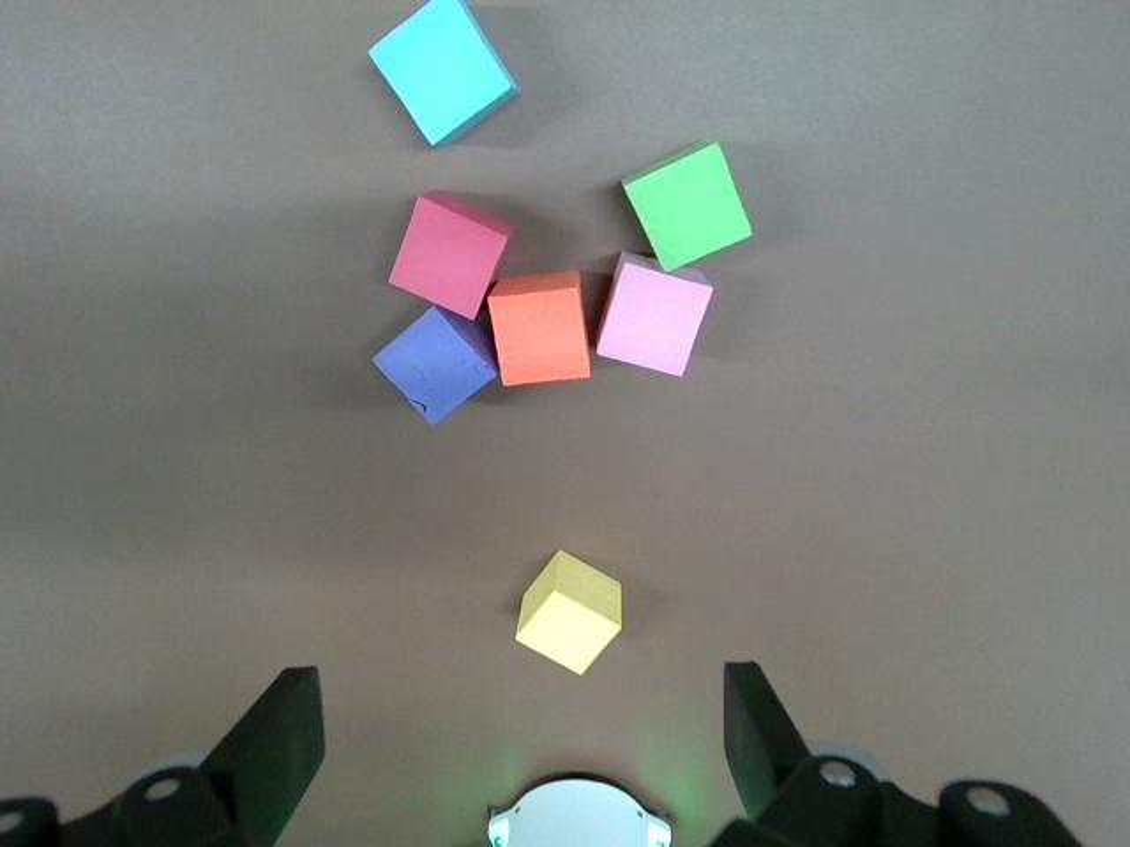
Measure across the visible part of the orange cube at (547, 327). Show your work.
True size ≈ 5.7 cm
Edges: (495, 334), (582, 323)
Apparent size = sqrt((582 - 495)^2 + (334 - 323)^2) = 88 px
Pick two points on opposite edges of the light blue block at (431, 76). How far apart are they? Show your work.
True size ≈ 6.0 cm
Edges: (400, 98), (486, 39)
Apparent size = sqrt((486 - 400)^2 + (98 - 39)^2) = 104 px
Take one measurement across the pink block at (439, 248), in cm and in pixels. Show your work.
True size ≈ 6.0 cm
Edges: (406, 234), (495, 272)
Apparent size = sqrt((495 - 406)^2 + (272 - 234)^2) = 97 px
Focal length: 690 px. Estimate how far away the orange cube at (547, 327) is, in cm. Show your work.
Depth = focal length * true size / apparent size = 690 * 5.7 / 88 = 44.7 cm
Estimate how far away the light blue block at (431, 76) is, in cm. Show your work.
Depth = focal length * true size / apparent size = 690 * 6.0 / 104 = 39.8 cm
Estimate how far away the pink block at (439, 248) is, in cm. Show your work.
Depth = focal length * true size / apparent size = 690 * 6.0 / 97 = 42.7 cm
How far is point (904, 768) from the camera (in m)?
0.655
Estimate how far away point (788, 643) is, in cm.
60.4
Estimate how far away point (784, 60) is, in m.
0.430
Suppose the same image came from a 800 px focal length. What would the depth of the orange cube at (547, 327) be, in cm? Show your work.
Depth = focal length * true size / apparent size = 800 * 5.7 / 88 = 51.8 cm
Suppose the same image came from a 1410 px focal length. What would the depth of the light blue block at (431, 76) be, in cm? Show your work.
Depth = focal length * true size / apparent size = 1410 * 6.0 / 104 = 81.3 cm
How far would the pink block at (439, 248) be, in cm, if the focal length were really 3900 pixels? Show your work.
Depth = focal length * true size / apparent size = 3900 * 6.0 / 97 = 241.2 cm
